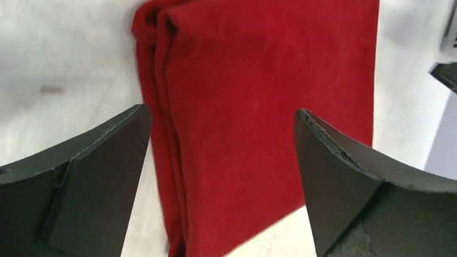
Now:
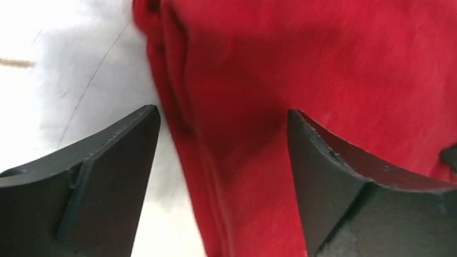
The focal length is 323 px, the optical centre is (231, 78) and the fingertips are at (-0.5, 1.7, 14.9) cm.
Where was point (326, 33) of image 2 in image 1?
[256, 44]
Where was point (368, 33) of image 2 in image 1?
[281, 44]
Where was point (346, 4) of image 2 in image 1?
[268, 24]
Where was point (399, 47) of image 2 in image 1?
[300, 55]
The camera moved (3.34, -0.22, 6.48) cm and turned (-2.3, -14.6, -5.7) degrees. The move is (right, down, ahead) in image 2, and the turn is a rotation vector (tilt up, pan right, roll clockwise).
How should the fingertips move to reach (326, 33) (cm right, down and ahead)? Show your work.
Same point in image 1: (256, 44)
Lens distortion: small
Corrected for the turn = (256, 44) rotated by (2.3, 14.6, 5.7) degrees = (347, 36)
Disparity in x = 347 - 326 = 21 px
Pixels from centre = 347 - 231 = 116 px
Depth = (focal length * move right - pixels from centre * move ahead) / disparity = (323 * 3.34 - 116 * 6.48) / 21 = (1078.82 - 751.68) / 21 = 327.14 / 21 = 15.6 cm
Right of the camera = (x - centre x) * depth / focal length = (326 - 231) * 15.6 / 323 = 4.6 cm
Down from the camera = (y - centre y) * depth / focal length = (33 - 78) * 15.6 / 323 = -2.2 cm
Offset = (right, down, depth) - fingertips = (4.6, -2.2, 15.6) - (-0.5, 1.7, 14.9) = (5.1, -3.9, 0.7) cm
If I closed now, would that point be between the fingertips? no
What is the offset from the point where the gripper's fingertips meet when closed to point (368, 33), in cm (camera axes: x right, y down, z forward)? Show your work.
Same point in image 1: (281, 44)
Lens distortion: small
Corrected for the turn = (281, 44) rotated by (2.3, 14.6, 5.7) degrees = (375, 37)
Disparity in x = 375 - 368 = 7 px, too small to triangulate
Depth by eye ≈ 16.4 cm
Right of the camera = (x - centre x) * depth / focal length = (368 - 231) * 16.4 / 323 = 7.0 cm
Down from the camera = (y - centre y) * depth / focal length = (33 - 78) * 16.4 / 323 = -2.3 cm
Offset = (right, down, depth) - fingertips = (7.0, -2.3, 16.4) - (-0.5, 1.7, 14.9) = (7.5, -4.0, 1.5) cm
If I closed now, would that point be between the fingertips? no
